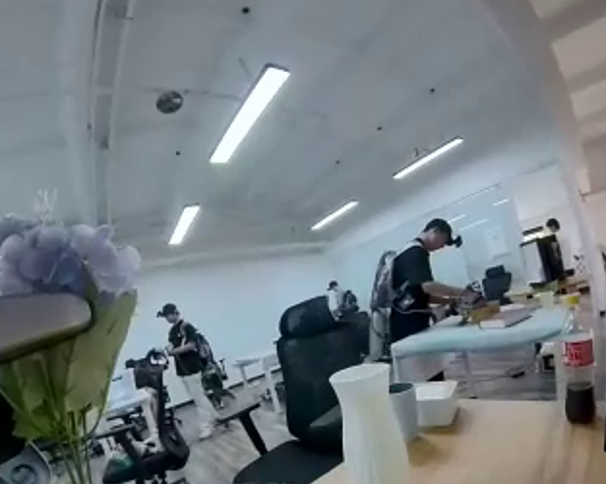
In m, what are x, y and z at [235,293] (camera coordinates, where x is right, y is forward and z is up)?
(-1.304, 5.504, -0.955)

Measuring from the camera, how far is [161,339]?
451.0 centimetres

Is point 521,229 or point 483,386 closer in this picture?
point 483,386

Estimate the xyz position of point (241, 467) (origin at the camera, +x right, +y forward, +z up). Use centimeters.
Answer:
(-48.7, 188.4, -183.1)

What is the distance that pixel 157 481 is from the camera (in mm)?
1406

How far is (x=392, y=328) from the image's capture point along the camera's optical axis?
2.083m

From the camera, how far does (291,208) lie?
21.801ft

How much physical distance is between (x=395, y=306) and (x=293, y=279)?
13.985 ft

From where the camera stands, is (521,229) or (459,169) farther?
(459,169)

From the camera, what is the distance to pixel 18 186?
259.2cm

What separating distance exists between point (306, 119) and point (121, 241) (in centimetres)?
360.1

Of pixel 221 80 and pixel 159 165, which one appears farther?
pixel 159 165

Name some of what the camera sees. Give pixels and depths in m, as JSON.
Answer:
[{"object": "vase", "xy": [370, 432], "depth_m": 0.301}]

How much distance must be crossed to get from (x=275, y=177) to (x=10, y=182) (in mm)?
4014

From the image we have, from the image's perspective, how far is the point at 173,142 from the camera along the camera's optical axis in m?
3.617

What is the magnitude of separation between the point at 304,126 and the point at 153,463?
438.4cm

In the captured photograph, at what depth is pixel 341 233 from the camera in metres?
6.914

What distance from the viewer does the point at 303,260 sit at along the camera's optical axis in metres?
6.559
